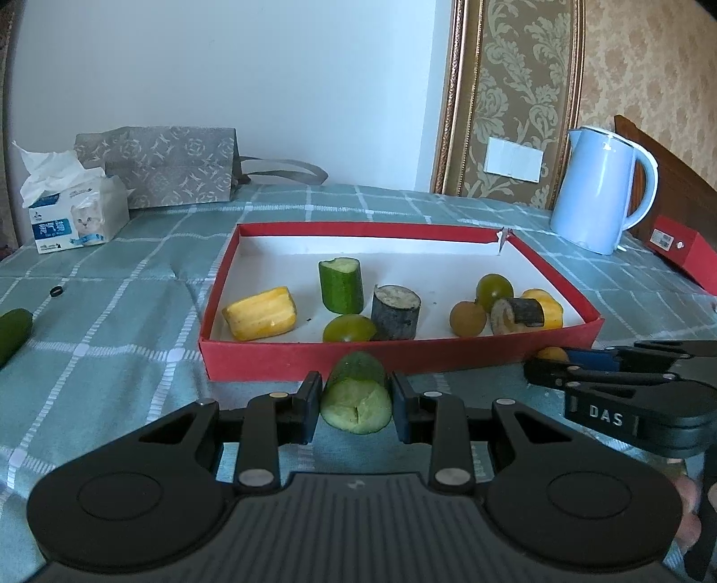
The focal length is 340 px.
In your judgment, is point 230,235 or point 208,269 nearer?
point 208,269

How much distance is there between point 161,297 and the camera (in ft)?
0.847

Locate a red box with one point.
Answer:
(681,253)

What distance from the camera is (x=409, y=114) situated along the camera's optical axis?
719 mm

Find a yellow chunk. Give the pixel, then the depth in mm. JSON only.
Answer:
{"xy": [260, 312], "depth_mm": 220}

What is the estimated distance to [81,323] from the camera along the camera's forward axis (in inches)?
8.40

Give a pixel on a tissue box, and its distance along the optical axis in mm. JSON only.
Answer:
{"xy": [74, 215], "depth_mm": 302}

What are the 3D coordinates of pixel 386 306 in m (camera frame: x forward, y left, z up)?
(0.221, -0.020, -0.004)

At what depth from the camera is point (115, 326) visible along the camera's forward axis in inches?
8.59

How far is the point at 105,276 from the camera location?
278mm

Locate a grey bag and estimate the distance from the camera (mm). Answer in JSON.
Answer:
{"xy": [175, 165], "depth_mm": 433}

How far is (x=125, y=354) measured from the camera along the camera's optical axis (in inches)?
7.69

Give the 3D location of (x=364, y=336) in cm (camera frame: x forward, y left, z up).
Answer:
(20.1, -0.5, -2.2)

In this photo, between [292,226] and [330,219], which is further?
[330,219]

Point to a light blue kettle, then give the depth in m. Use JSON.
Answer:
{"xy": [601, 192], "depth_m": 0.472}

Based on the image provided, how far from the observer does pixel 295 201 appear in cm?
51.5

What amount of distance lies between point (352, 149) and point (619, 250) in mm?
661

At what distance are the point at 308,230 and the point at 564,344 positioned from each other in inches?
10.50

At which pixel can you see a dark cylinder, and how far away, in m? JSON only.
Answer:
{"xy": [395, 311], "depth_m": 0.221}

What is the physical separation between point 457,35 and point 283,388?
765 mm

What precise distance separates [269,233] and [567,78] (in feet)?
2.865

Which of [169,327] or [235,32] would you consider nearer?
[169,327]

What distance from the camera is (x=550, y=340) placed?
0.220m
